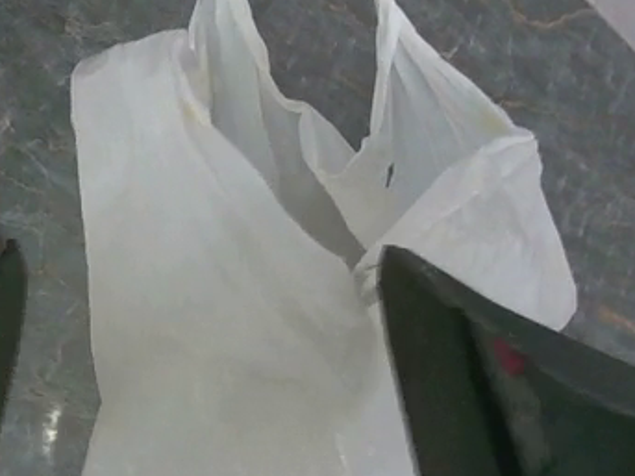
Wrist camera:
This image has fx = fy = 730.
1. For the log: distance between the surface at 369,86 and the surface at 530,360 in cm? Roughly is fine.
~38 cm.
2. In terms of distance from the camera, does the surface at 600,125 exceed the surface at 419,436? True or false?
True.
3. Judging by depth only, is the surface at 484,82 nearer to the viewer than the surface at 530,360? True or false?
False.
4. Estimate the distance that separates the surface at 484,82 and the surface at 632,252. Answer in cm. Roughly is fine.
~16 cm.
